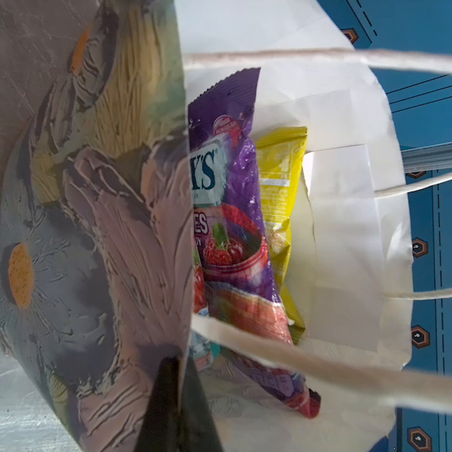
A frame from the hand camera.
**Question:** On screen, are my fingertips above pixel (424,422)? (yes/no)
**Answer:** Yes.

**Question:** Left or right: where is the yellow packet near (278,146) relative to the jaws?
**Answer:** Right.

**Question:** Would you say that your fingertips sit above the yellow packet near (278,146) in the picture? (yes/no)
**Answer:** No.

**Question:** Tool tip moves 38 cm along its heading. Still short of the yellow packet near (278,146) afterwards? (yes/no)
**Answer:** No.

